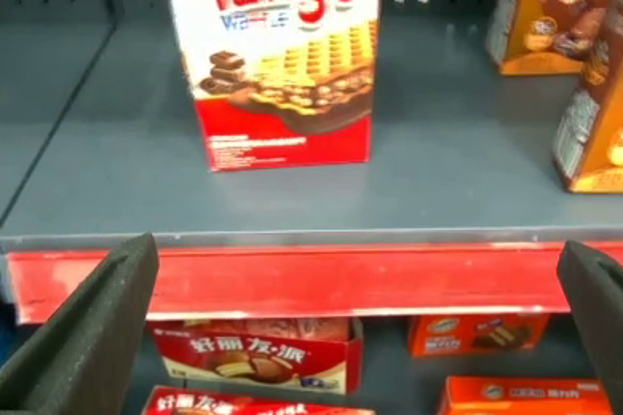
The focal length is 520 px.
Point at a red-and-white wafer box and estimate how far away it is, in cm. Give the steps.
Position in the image: (288, 71)
Edge pixels: (187, 77), (374, 77)
Apparent size = 374 - 187 = 187 px
Actual size: about 9.8 cm
Depth = focal length * actual size / apparent size = 520 * 9.8 / 187 = 27.3 cm
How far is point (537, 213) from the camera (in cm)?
28.6
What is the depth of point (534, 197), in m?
0.296
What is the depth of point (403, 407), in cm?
64.9
